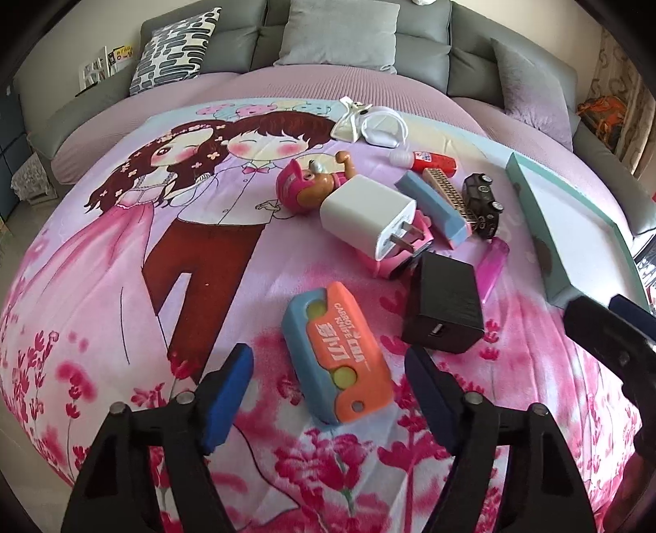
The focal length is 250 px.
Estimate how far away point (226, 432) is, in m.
0.075
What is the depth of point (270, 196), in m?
0.198
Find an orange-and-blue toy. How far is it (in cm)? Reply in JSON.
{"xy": [342, 371], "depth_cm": 10.7}
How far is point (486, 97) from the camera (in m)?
0.632
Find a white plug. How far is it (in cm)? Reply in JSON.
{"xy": [365, 213], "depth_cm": 13.2}
